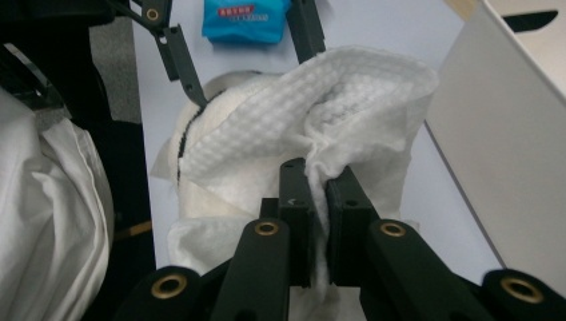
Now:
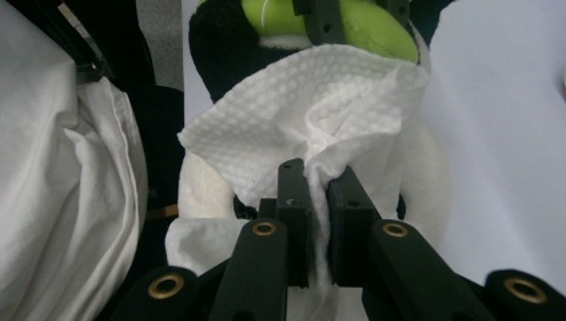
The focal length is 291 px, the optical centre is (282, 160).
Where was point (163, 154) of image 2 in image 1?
[125, 182]
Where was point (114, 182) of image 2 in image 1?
[84, 210]
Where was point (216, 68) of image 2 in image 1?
moved
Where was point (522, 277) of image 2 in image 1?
on the gripper
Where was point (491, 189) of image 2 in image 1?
hidden
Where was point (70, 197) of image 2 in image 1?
[45, 228]
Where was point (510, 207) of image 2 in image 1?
hidden
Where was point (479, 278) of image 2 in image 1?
hidden
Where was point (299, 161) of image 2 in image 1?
moved
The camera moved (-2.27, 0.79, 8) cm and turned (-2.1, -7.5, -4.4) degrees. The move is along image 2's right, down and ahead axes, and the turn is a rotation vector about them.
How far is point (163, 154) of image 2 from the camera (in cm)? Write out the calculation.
Match in image 1: (125, 182)
Lens distortion: small
Without the rotation = (125, 182) rotated by (2.1, 7.5, 4.4) degrees = (171, 160)
Parallax in x = 171 − 163 = 8 px, too small to triangulate
Estimated depth ≈ 35.4 cm
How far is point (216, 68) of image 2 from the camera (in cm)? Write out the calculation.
Match in image 1: it moved, so can't triangulate
Estimated depth ≈ 14.7 cm
